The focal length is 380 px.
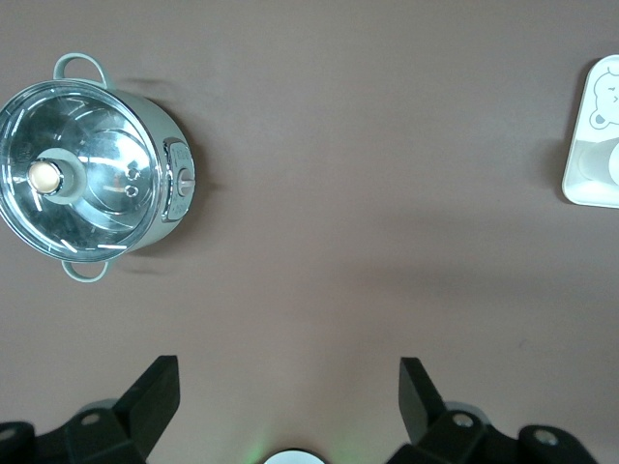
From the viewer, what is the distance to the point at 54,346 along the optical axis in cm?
70.2

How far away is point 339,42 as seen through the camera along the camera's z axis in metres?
0.572

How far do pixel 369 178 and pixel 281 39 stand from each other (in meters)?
0.256

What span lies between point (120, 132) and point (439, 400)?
1.811 ft

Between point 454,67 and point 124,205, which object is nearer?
point 124,205

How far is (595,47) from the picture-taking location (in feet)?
1.821

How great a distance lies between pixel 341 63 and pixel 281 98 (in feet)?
0.351

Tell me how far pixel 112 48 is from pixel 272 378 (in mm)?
620

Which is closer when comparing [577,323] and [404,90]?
[404,90]

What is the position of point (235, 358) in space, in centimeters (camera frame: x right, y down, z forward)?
(-14.1, 22.4, 68.6)

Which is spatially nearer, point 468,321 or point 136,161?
point 136,161

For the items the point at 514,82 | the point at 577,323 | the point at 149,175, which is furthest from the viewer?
the point at 577,323

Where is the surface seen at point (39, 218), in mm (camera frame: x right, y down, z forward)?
(-381, -24, 518)

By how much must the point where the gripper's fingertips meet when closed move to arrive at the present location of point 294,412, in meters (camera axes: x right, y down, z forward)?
(-0.024, 0.269, 0.538)

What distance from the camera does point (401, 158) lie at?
0.601 meters

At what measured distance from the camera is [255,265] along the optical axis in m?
0.649

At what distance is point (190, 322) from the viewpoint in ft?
2.222

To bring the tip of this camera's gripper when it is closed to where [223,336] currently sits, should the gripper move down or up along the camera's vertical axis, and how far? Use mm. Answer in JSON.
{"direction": "down", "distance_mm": 121}

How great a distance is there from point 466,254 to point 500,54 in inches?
12.37

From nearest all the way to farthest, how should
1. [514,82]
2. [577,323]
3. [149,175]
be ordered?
[149,175] < [514,82] < [577,323]

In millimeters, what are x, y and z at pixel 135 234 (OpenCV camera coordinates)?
(-241, -2, 510)

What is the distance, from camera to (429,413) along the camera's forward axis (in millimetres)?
113

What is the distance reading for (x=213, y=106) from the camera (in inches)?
23.67

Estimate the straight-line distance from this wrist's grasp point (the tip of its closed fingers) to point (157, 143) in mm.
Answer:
423

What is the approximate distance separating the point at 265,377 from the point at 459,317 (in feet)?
1.199

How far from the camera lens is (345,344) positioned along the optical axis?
0.669 metres

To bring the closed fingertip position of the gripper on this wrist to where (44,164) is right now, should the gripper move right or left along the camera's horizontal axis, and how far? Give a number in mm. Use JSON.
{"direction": "left", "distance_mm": 306}
